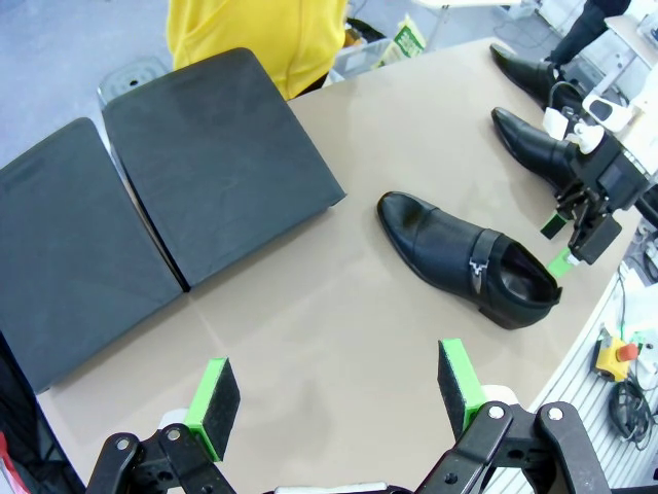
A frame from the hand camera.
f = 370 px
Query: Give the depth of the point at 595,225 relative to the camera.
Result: 0.347 m
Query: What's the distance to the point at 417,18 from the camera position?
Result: 2.287 m
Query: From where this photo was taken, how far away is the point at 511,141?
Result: 0.618 m
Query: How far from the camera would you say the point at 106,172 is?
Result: 0.355 m
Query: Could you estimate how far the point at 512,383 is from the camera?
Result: 0.462 m
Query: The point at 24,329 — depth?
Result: 0.295 m
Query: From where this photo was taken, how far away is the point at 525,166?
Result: 0.626 m
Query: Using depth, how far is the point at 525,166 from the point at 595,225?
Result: 0.316 m
